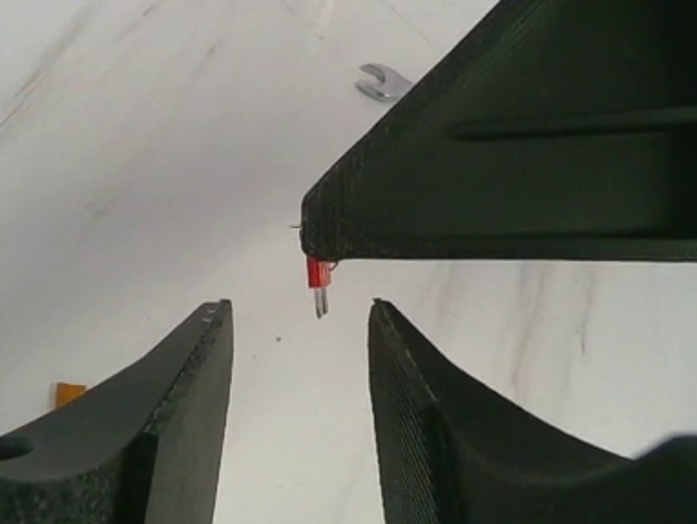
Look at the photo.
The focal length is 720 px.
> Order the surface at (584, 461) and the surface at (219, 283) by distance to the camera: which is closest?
The surface at (584, 461).
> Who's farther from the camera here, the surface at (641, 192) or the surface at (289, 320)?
The surface at (289, 320).
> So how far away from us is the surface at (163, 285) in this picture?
About 0.345 m.
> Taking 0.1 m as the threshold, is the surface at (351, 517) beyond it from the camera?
Yes.
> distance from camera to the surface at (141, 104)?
About 0.412 m.
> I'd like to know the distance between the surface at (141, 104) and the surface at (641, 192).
About 0.342 m.
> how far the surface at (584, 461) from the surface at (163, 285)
About 0.296 m.
